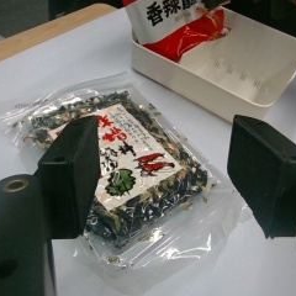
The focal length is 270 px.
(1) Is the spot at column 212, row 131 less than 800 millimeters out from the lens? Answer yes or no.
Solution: yes
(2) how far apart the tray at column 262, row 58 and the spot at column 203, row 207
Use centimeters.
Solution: Around 28.3 centimeters.
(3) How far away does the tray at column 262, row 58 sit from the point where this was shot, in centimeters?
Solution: Maybe 42.5 centimeters.
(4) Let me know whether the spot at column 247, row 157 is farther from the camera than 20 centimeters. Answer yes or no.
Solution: no
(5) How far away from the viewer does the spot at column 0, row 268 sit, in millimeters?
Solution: It's 50 millimeters away.
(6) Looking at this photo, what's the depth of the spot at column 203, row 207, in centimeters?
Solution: 27.3 centimeters or so.
